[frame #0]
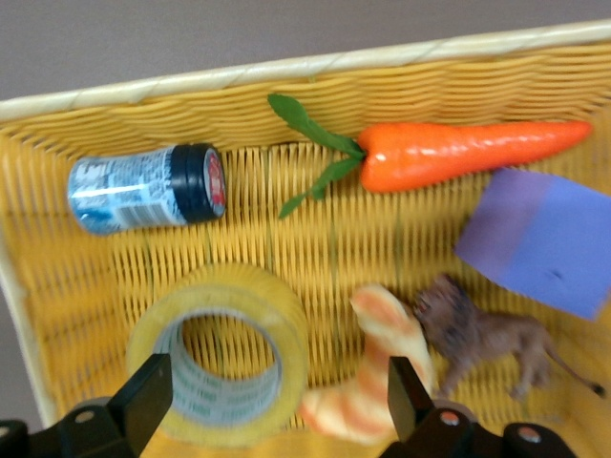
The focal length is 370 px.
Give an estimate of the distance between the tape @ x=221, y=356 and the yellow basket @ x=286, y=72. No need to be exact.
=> 210 millimetres
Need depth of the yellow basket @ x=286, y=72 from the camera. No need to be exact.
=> 176 millimetres
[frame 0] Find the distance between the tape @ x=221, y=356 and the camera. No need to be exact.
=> 282 millimetres
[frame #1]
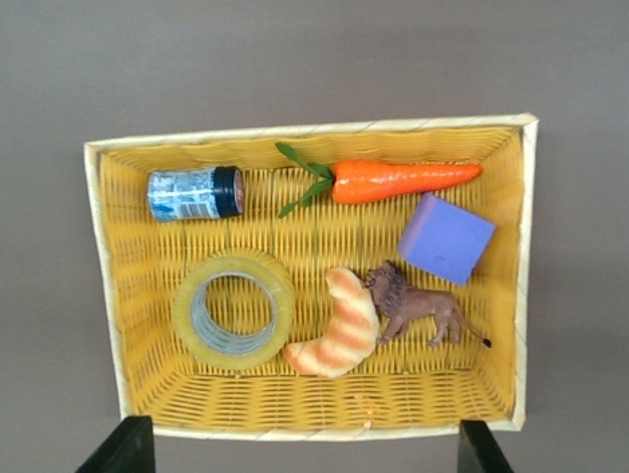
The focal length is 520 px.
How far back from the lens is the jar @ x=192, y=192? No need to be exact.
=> 471 millimetres
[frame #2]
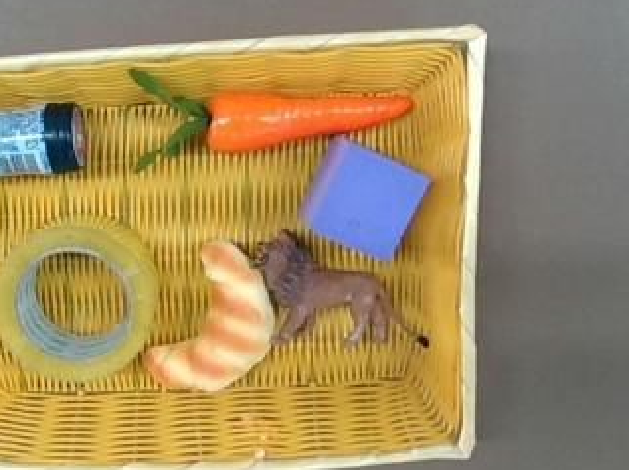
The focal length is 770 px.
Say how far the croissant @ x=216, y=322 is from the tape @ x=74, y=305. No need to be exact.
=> 112 millimetres
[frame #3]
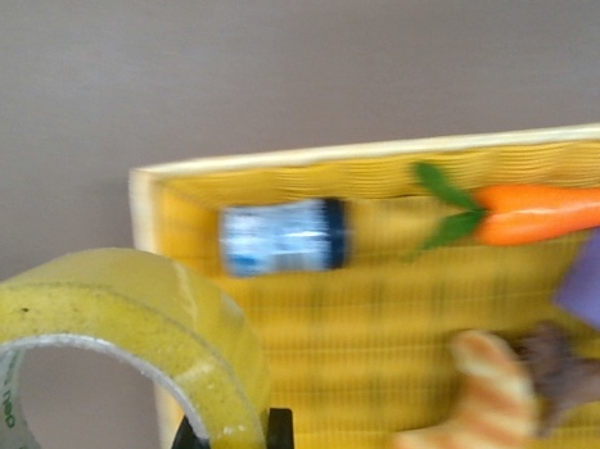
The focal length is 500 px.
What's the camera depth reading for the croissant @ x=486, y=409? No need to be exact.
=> 344 millimetres
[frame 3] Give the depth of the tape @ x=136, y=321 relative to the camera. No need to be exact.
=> 127 millimetres
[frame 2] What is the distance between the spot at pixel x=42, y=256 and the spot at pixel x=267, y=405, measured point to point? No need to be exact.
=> 199 millimetres
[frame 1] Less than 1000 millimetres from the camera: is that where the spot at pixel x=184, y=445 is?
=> yes
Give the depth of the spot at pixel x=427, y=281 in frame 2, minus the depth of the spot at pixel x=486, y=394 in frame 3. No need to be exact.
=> 212 millimetres
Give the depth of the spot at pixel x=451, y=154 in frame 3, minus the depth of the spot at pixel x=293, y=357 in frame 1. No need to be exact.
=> -232 millimetres
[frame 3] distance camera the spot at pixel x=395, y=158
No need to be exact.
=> 294 millimetres
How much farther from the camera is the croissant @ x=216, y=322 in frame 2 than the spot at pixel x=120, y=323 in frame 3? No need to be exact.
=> 415 millimetres
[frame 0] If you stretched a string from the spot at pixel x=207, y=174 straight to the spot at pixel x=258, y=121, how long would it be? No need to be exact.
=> 42 millimetres
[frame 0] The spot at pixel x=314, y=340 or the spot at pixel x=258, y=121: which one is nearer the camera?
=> the spot at pixel x=258, y=121
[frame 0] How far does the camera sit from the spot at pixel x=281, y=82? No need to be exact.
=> 182 millimetres
